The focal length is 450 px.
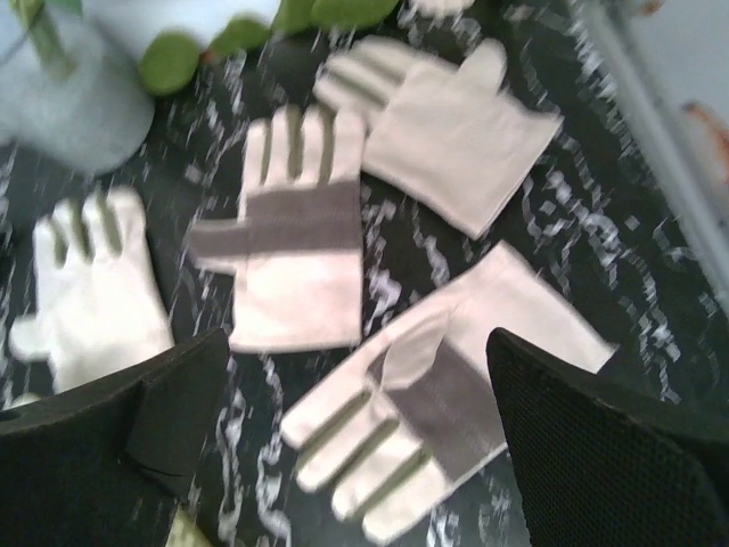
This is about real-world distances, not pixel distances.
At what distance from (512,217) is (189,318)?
1.083 feet

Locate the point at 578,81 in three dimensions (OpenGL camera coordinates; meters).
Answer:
(0.207, 0.192, -0.431)

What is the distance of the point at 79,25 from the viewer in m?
0.450

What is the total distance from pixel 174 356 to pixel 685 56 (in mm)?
531

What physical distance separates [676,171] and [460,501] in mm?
337

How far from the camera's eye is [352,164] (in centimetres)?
44.4

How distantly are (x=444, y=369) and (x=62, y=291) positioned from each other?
41.5 centimetres

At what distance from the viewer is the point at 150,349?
0.438 m

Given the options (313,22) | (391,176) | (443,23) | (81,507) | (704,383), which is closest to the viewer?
(81,507)

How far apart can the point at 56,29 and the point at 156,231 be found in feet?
0.689

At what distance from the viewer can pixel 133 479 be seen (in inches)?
3.39

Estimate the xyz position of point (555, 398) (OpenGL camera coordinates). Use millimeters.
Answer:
(41, -26, -96)

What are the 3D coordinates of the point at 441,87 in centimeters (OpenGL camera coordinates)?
(7.8, 19.5, -45.4)

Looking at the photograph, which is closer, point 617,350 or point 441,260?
point 617,350

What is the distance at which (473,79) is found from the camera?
1.466 ft

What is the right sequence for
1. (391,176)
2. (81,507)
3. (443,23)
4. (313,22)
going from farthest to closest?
(313,22) > (443,23) > (391,176) > (81,507)

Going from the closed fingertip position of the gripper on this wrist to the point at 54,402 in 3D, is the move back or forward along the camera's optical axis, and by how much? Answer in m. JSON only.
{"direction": "back", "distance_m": 0.067}

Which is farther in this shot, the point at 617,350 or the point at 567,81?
the point at 567,81

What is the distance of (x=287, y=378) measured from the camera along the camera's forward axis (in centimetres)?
40.9

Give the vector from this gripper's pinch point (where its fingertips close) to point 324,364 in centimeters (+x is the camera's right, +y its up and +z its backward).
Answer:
(-3.5, -5.8, -25.6)

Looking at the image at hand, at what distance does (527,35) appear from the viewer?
18.14 inches

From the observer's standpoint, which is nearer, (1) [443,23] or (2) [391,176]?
(2) [391,176]

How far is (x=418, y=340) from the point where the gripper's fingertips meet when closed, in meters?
0.220

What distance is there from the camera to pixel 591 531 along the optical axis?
0.265 ft

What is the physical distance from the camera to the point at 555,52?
44.7 centimetres

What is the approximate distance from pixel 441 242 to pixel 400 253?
1.55 inches

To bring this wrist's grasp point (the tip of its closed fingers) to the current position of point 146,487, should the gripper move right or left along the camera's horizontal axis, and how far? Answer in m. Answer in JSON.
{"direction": "left", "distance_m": 0.043}
